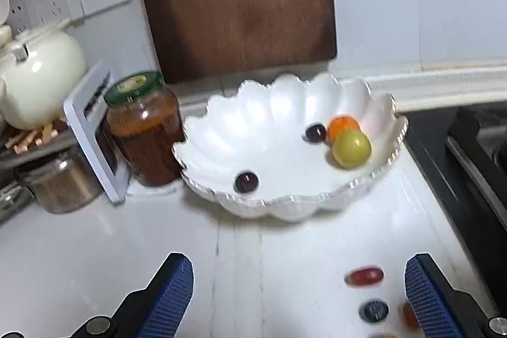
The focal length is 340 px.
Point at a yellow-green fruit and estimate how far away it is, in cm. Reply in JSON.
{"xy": [351, 149], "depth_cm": 39.7}
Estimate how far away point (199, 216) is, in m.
0.40
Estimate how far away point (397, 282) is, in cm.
29.9
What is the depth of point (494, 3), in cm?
47.3
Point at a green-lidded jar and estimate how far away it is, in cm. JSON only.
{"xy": [144, 125], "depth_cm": 38.5}
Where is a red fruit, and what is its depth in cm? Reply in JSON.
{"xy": [365, 276], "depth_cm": 29.4}
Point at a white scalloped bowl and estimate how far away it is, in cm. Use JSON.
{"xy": [248, 130], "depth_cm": 49.7}
